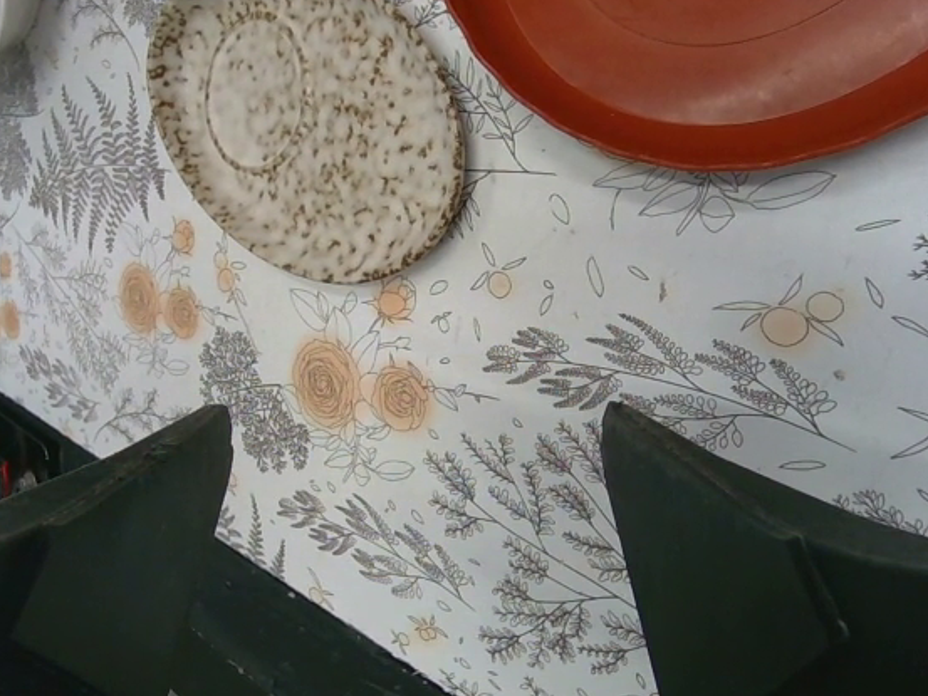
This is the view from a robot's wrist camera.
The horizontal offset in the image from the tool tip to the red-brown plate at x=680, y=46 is seventy-three millimetres to the right.
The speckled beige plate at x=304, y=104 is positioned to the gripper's left.
